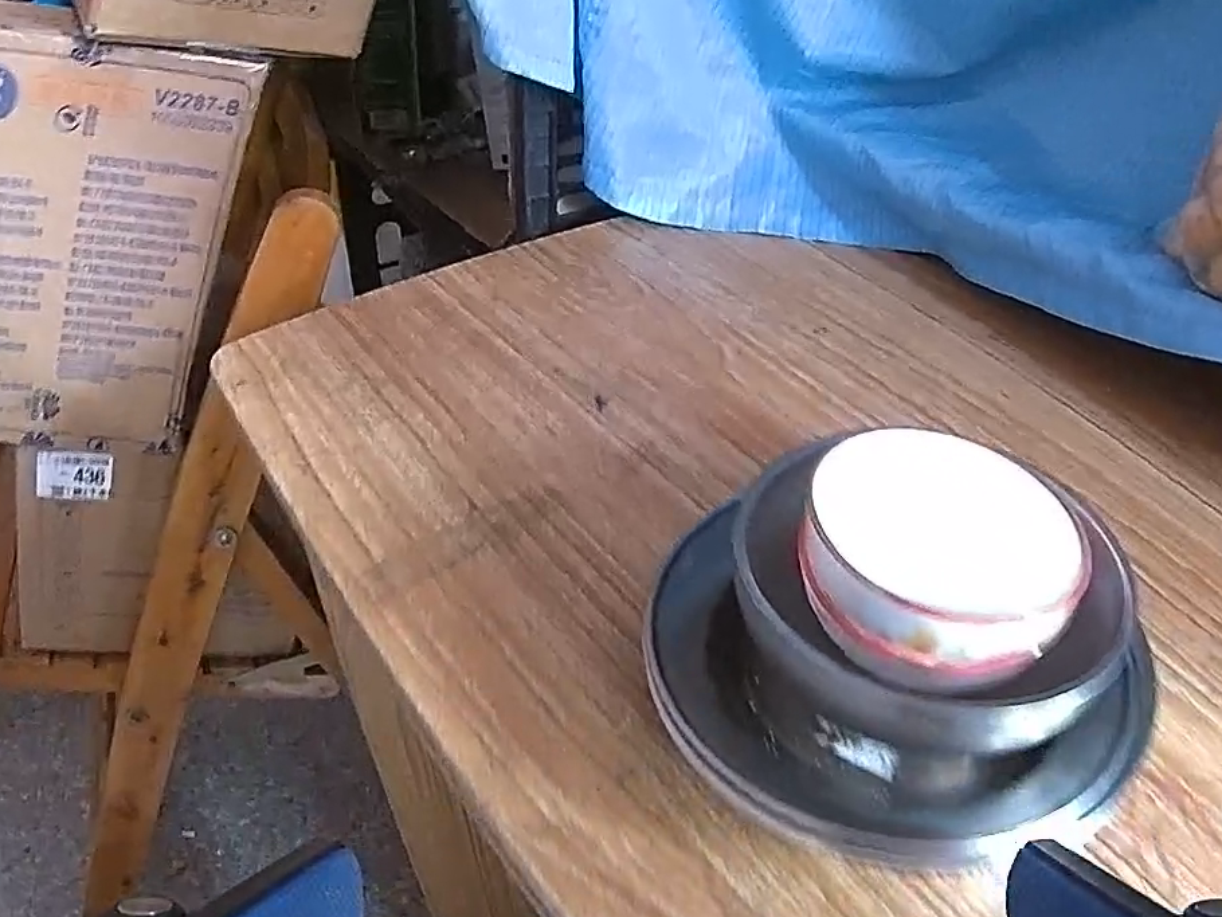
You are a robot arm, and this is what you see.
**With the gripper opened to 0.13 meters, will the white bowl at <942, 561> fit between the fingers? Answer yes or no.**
yes

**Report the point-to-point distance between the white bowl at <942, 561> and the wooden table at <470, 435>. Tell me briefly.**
I'd say 0.224 meters.

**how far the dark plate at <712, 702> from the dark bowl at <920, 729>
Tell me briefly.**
0.059 meters

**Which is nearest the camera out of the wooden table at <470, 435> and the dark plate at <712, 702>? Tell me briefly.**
The dark plate is closer to the camera.

